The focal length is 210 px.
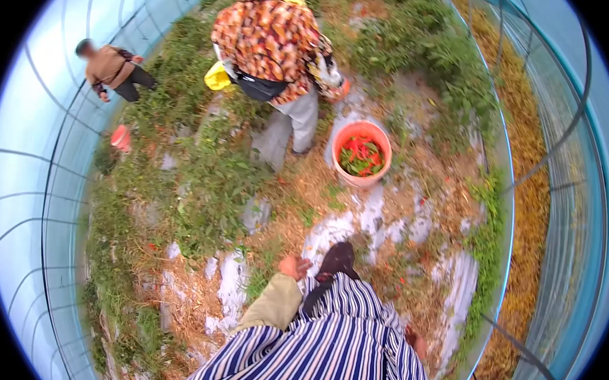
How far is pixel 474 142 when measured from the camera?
119.0 cm

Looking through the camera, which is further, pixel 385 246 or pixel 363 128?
pixel 385 246

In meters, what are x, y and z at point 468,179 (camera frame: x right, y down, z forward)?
(1.123, -0.087, 1.120)

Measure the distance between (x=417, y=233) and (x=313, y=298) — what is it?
105.4cm

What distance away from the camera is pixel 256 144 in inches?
61.03

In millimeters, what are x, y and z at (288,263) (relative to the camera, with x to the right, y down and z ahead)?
(-47, 218, 599)

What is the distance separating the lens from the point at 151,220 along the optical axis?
1.670 metres

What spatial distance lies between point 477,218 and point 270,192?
1.501 meters

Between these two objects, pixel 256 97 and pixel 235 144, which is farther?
pixel 235 144

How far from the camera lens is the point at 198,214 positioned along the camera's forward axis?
1.118 meters

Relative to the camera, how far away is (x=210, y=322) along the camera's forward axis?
1.282m

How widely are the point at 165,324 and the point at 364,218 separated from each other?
2.030m

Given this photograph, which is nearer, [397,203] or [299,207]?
[397,203]

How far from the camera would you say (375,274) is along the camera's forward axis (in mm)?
1127

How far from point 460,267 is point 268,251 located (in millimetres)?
1327

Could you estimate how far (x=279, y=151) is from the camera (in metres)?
1.579

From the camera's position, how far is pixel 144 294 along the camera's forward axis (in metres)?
1.399

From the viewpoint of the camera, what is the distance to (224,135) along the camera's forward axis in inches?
54.45

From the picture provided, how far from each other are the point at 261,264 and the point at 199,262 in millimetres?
541

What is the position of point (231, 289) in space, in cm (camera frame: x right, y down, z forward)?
(-53.7, 71.7, 133.9)

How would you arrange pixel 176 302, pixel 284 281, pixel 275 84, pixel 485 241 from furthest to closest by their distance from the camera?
1. pixel 176 302
2. pixel 485 241
3. pixel 275 84
4. pixel 284 281

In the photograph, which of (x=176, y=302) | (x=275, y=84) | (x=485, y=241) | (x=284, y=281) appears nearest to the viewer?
(x=284, y=281)

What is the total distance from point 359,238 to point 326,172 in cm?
50.4
